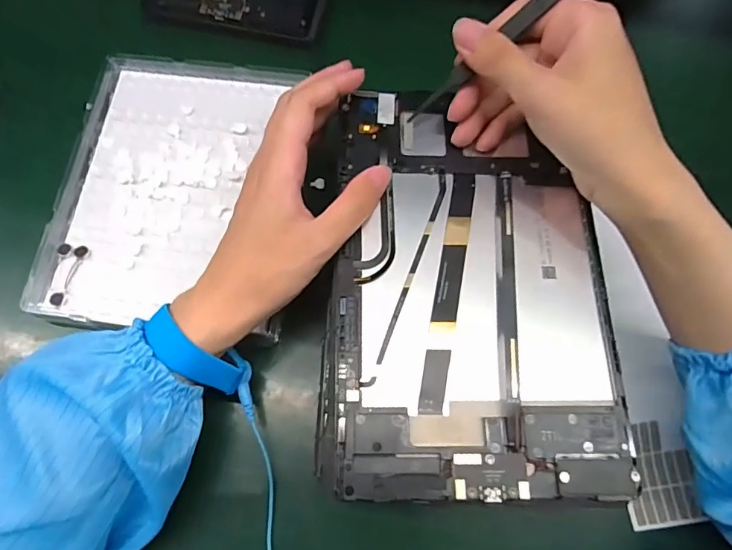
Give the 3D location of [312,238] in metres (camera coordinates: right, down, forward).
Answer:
(-0.029, -0.019, 0.248)

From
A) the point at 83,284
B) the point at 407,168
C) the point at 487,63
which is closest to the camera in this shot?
the point at 487,63

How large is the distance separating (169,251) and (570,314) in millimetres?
263

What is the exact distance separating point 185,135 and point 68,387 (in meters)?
0.21

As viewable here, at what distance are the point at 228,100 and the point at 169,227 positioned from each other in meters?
0.11

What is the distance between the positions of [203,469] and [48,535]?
96 millimetres

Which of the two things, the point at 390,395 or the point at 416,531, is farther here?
the point at 416,531

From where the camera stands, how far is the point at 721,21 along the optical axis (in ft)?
2.60

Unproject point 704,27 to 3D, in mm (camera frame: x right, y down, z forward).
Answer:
(574, -419, 818)

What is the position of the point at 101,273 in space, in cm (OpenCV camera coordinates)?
(-18.4, -0.1, 31.9)

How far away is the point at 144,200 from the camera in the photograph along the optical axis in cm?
33.5

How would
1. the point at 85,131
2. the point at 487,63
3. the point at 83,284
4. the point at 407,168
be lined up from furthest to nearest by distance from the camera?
the point at 85,131
the point at 83,284
the point at 407,168
the point at 487,63

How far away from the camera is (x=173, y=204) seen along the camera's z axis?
336mm

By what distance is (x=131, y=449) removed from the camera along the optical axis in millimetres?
224

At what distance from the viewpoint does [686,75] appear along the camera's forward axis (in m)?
0.87

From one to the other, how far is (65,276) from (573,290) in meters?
0.33

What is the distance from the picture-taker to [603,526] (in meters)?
0.29

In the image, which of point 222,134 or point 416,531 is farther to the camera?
point 222,134

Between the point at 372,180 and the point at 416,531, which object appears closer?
the point at 372,180

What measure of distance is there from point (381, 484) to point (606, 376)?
0.13 meters

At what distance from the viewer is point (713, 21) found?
31.67 inches

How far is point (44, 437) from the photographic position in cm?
22.7

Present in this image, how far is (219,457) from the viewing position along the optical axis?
31.1 centimetres
